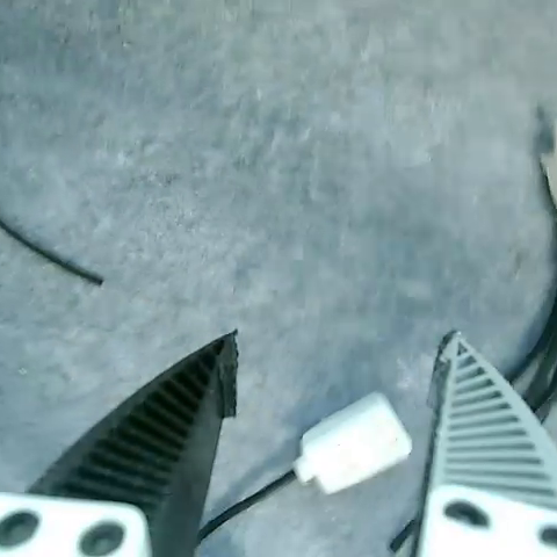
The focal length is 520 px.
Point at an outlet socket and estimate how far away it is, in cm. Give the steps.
Position in the image: (353, 441)
Endpoints: (296, 476), (399, 420)
Size in pixels = sqrt((399 - 296)**2 + (476 - 420)**2) = 117 px
True size ~ 6.0 cm
Depth = focal length * true size / size in pixels = 520 * 6.0 / 117 = 26.7 cm
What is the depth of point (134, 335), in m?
0.286
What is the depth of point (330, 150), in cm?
26.0
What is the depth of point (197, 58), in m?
0.271
